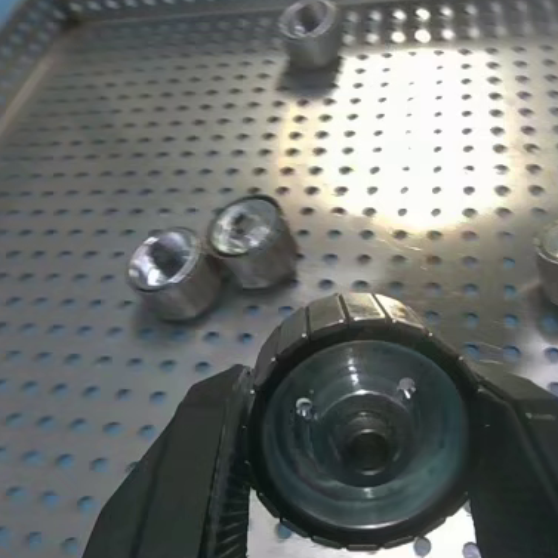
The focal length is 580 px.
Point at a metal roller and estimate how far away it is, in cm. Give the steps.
Location: (173, 271)
Endpoints: (149, 237), (200, 314)
Apparent size = sqrt((200 - 149)^2 + (314 - 237)^2) = 92 px
Actual size ≈ 3.9 cm
Depth = focal length * actual size / apparent size = 580 * 3.9 / 92 = 24.6 cm
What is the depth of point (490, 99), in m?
0.296
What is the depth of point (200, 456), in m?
0.072
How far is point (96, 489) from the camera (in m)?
0.211
